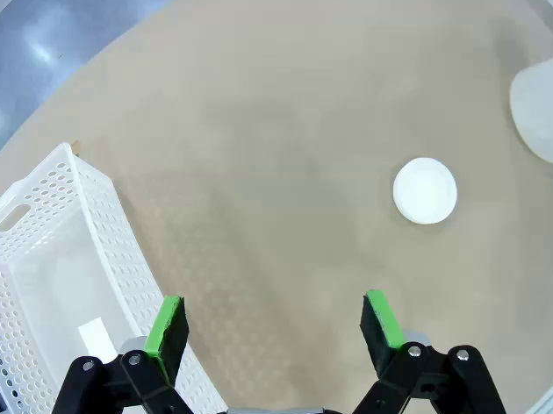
Range to the white perforated basket at pixel (56, 250)?
Answer:
10.5 inches
Range to the point at (323, 139)?
Answer:
10.2 inches
Range to the point at (309, 185)?
Answer:
10.1 inches
Range to the point at (495, 110)?
Answer:
9.8 inches
Range to the point at (236, 287)?
Answer:
9.8 inches
Range to the point at (51, 312)?
Answer:
10.2 inches
